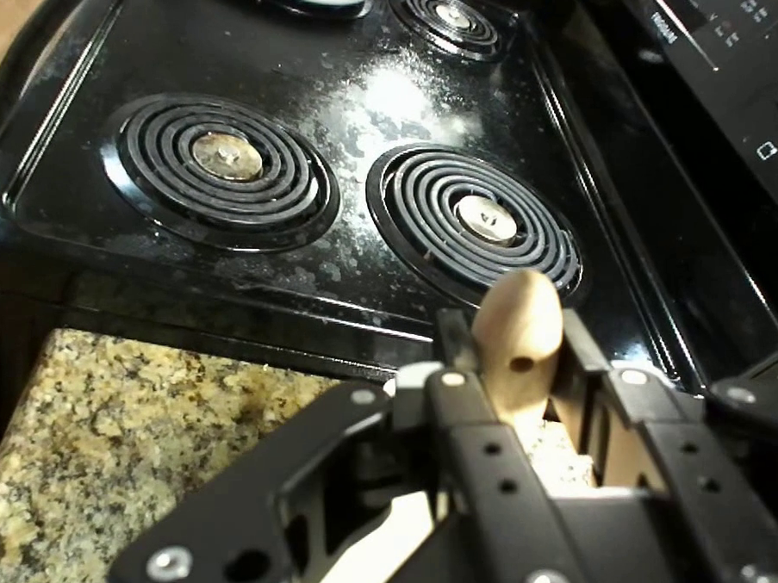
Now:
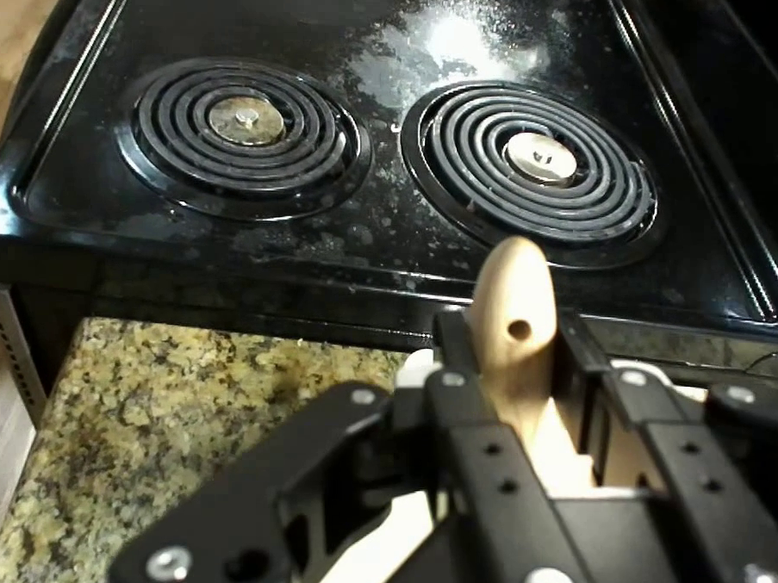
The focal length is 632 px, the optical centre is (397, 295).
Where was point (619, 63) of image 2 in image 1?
[550, 143]
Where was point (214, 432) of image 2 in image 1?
[184, 447]
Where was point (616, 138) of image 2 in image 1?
[548, 208]
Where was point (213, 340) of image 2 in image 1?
[183, 359]
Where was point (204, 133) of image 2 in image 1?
[189, 164]
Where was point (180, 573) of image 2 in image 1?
on the gripper
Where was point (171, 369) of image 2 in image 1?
[143, 384]
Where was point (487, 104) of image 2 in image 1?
[441, 166]
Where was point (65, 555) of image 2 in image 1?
[36, 557]
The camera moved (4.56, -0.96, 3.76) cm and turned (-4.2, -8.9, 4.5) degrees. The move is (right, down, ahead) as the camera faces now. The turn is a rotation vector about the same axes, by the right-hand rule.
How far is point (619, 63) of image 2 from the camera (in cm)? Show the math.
Match in image 1: (550, 143)
Lens distortion: small
Without the rotation = (550, 143) rotated by (4.2, 8.9, -4.5) degrees = (648, 67)
Shift in x = 648 - 619 = 29 px
Pixels from centre = 648 - 397 = 251 px
Depth = (focal length · move right - pixels from centre · move ahead) / shift = (632 · 4.56 - 251 · 3.76) / 29 = (2881.92 - 943.76) / 29 = 1938.16 / 29 = 66.8 cm
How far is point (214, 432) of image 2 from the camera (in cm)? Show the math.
Match in image 1: (184, 447)
Lens distortion: small
Without the rotation = (184, 447) rotated by (4.2, 8.9, -4.5) degrees = (301, 406)
Shift in x = 301 - 214 = 87 px
Pixels from centre = 301 - 397 = -96 px
Depth = (focal length · move right - pixels from centre · move ahead) / shift = (632 · 4.56 - (-96) · 3.76) / 87 = (2881.92 - (-360.96)) / 87 = 3242.88 / 87 = 37.3 cm
